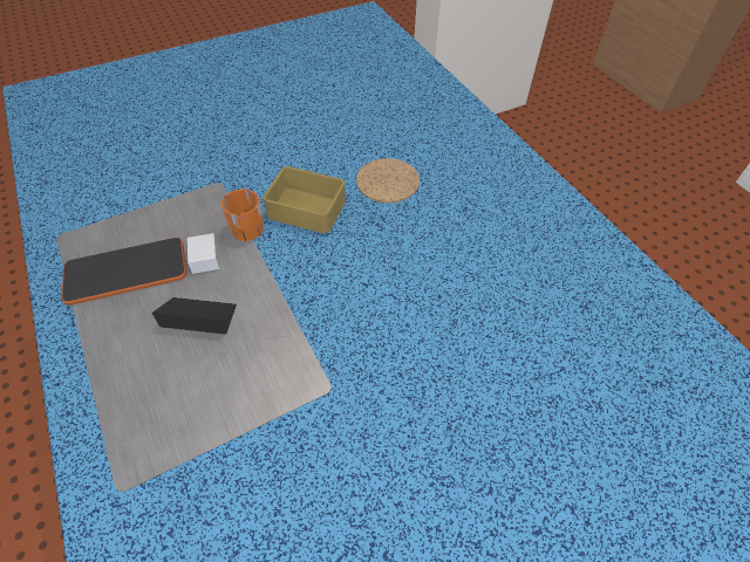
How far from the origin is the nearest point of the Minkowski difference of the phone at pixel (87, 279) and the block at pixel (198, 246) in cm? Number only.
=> 0.7
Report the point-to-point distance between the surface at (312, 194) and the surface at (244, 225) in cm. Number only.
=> 13.4
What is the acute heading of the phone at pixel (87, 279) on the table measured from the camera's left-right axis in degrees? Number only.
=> 18
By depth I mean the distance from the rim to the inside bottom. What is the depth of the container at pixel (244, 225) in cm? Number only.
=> 4.9
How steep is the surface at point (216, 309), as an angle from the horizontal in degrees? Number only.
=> 35
